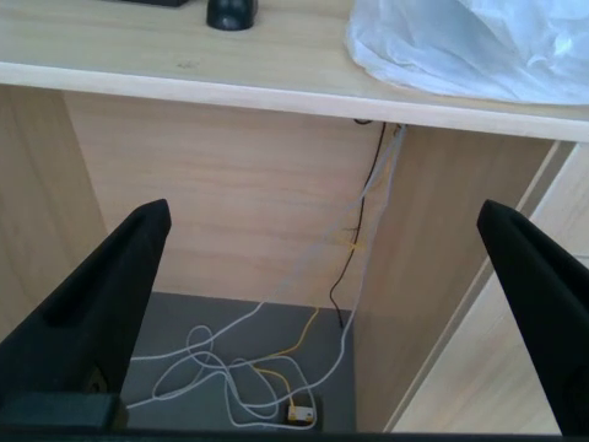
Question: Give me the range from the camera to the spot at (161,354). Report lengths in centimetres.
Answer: 115.1 cm

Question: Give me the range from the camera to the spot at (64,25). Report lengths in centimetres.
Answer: 39.0 cm

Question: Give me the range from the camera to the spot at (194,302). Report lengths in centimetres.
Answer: 126.6 cm

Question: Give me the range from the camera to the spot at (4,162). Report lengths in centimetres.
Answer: 72.4 cm

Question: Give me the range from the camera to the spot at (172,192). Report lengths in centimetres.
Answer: 102.1 cm

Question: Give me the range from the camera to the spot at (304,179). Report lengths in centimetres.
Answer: 95.9 cm

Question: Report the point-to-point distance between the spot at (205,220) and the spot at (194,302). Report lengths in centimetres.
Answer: 33.1 cm

